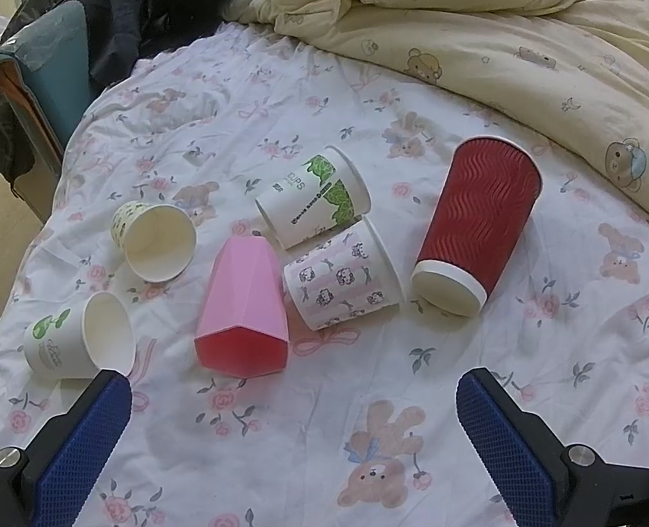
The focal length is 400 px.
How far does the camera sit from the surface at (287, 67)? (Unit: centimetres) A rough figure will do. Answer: 57 cm.
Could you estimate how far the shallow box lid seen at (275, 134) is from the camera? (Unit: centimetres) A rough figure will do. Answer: Can't see any shallow box lid.
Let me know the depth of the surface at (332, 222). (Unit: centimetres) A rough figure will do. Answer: 34 cm.
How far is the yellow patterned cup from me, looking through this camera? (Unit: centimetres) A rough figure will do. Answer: 33 cm.
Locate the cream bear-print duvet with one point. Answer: (599, 44)
